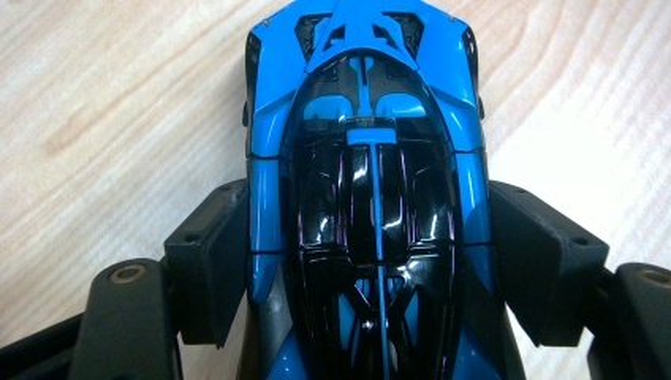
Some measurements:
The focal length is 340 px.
Query: How far away does the toy car @ x=367, y=190 sit from the point where this was shot, in mm? Digits only.
Result: 73
Query: Check whether the distance from the camera to the surface at x=95, y=222 is below 70 millimeters. Return a boolean.
Result: False
Query: How far is the surface at x=358, y=189 from where the picture was taken, in mm? Digits only.
Result: 73
Query: Of the two, the surface at x=285, y=114 and the surface at x=575, y=269, which one is farther back?
Result: surface at x=285, y=114
Query: How far away from the viewer does the surface at x=307, y=254 sit, in mm? Digits only.
Result: 73
